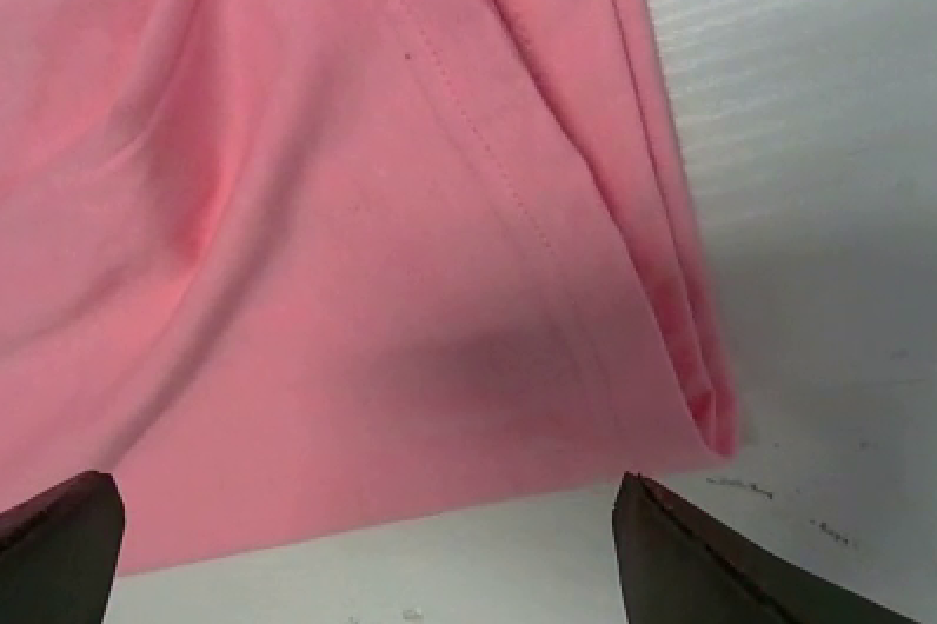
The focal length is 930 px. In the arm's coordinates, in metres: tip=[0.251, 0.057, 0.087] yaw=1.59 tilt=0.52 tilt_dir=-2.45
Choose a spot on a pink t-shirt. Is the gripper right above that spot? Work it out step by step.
Pink t-shirt: pixel (208, 156)
Going straight down, the gripper lands at: (490, 321)
Error right in the image ≈ -0.068 m
Error up in the image ≈ 0.032 m
Image right, in the arm's axes = (cos(yaw), sin(yaw)) = (cos(1.59), sin(1.59)) = (-0.019, 1.000)
Image up, in the arm's axes = (-sin(yaw), cos(yaw)) = (-1.000, -0.019)
Move = error right · image right + error up · image up = -0.068 · (-0.019, 1.000) + 0.032 · (-1.000, -0.019) = (-0.031, -0.069) m
Goal = tip + move = (0.251, 0.057) + (-0.031, -0.069) = (0.220, -0.012) m
Length of the move = √((-0.031)² + (-0.069)²) = 0.076 m
Lined up (within 0.02 m)? 0.076 ≥ 0.02, so no
